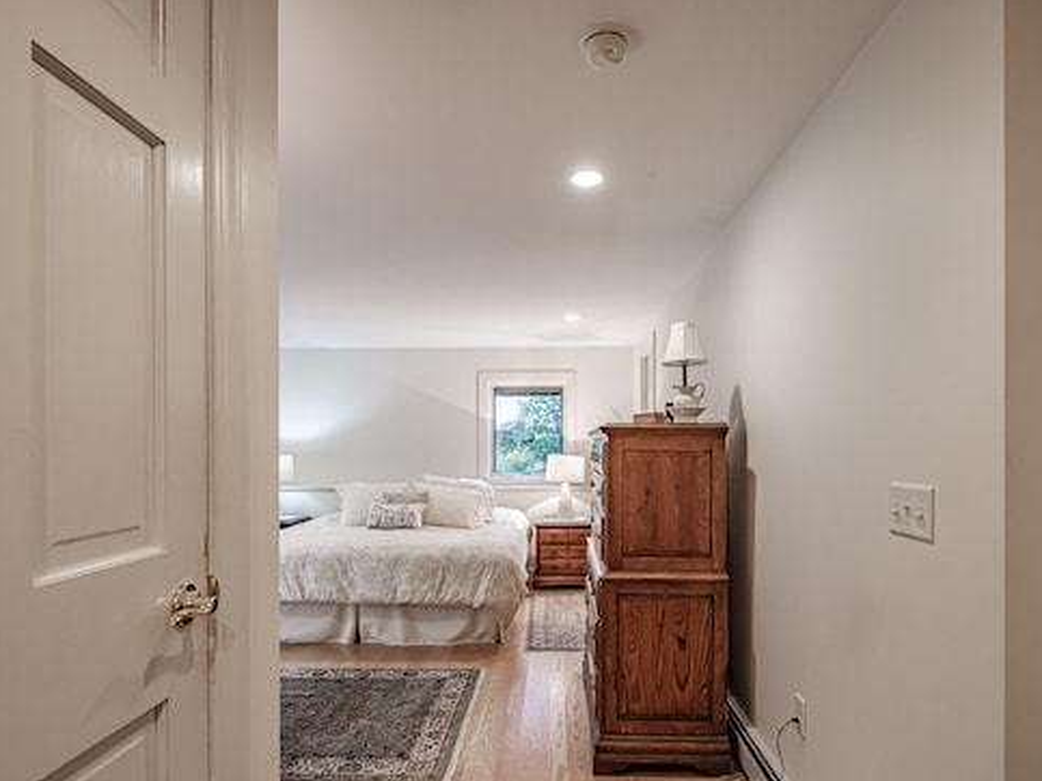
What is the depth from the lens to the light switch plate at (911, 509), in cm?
149.4
